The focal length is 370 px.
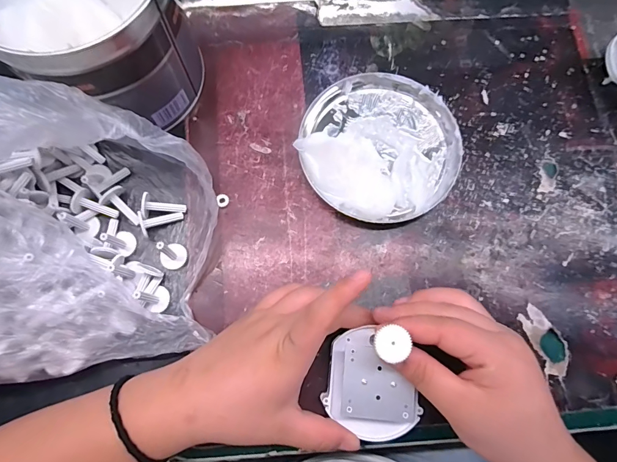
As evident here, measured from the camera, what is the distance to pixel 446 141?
0.313 m

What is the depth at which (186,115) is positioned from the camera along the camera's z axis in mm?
314

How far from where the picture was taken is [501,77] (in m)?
0.332

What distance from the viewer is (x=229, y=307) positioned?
10.83 inches

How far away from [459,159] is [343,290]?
171mm

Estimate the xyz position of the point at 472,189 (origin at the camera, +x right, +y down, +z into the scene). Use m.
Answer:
(0.134, -0.034, 0.305)

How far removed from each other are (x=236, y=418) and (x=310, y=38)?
313 mm

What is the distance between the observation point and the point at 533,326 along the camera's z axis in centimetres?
27.5

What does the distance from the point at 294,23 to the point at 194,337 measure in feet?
0.942

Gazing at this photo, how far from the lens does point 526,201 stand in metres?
0.302

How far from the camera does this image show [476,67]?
0.335 meters

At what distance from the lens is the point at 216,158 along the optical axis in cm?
30.4

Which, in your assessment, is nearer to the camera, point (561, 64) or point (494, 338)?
point (494, 338)

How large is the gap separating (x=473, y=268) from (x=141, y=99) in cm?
28.0

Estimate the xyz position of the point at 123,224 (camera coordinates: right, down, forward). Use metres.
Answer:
(-0.145, -0.005, 0.287)

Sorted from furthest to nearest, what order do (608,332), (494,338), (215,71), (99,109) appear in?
(215,71) → (608,332) → (99,109) → (494,338)

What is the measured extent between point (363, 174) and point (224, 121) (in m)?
0.127

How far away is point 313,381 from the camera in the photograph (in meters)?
0.262

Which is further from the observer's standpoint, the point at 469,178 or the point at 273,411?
the point at 469,178

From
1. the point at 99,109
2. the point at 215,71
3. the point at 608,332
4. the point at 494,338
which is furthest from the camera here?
the point at 215,71

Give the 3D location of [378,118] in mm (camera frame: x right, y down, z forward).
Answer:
(60, -96, 319)

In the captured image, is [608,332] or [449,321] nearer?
[449,321]

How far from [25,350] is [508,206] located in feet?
1.202
